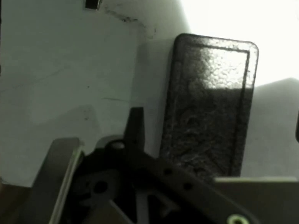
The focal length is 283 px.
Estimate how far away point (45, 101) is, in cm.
21.1
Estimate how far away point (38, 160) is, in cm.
21.4
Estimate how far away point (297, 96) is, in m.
0.188
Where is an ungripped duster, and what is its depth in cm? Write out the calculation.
Location: (209, 103)
Edges: (165, 102), (249, 113)
Size in pixels = sqrt((249 - 165)**2 + (113 - 102)**2) = 85 px
True size ~ 5.6 cm
Distance = focal length * true size / size in pixels = 283 * 5.6 / 85 = 18.6 cm
